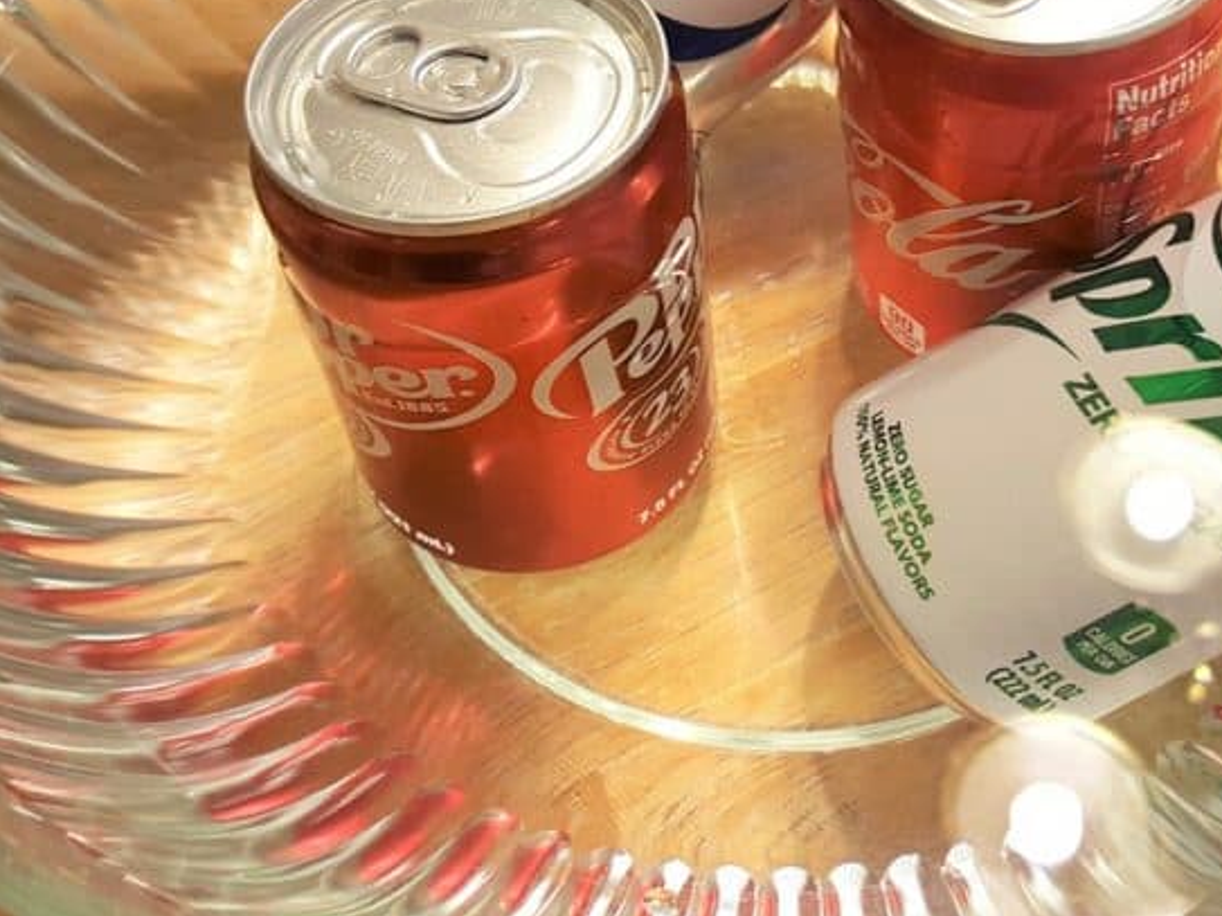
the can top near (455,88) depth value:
11 inches
